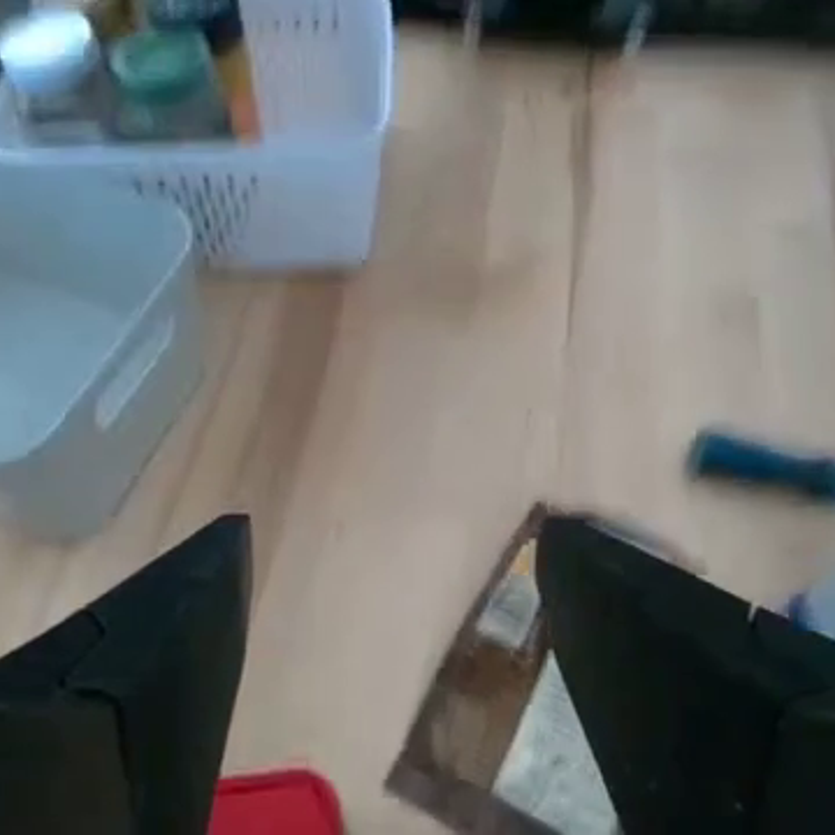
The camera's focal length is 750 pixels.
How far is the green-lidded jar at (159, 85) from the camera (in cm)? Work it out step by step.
True span ~ 4.4 cm
Edge pixels: (118, 88), (218, 82)
Apparent span = sqrt((218 - 118)**2 + (88 - 82)**2) = 100 px
Depth = focal length * true span / apparent span = 750 * 4.4 / 100 = 33.0 cm
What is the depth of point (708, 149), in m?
0.445
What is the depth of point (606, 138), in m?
0.456
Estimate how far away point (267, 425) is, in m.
0.353
